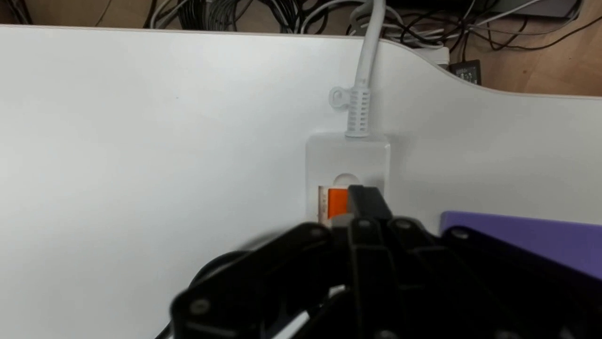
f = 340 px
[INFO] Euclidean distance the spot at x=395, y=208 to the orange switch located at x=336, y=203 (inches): 2.3
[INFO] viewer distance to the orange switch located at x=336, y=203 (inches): 8.4
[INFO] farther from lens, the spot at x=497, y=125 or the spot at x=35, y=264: spot at x=35, y=264
